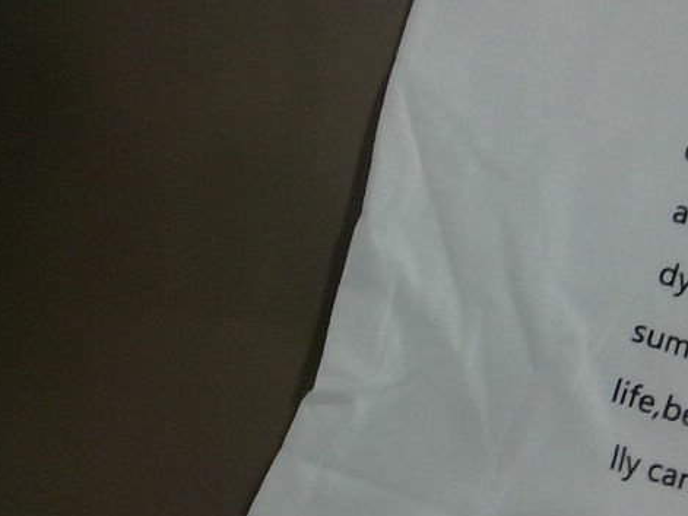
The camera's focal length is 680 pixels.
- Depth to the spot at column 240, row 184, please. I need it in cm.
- About 21.6 centimetres from the camera.
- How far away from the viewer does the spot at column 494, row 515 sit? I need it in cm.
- 23.3 centimetres, roughly.
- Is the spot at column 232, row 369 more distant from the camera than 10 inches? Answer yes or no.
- No.
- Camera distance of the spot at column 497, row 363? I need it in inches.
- Around 9.1 inches.
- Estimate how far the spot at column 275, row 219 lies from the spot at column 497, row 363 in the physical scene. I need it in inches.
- Just about 3.5 inches.
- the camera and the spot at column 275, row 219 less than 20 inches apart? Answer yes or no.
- Yes.
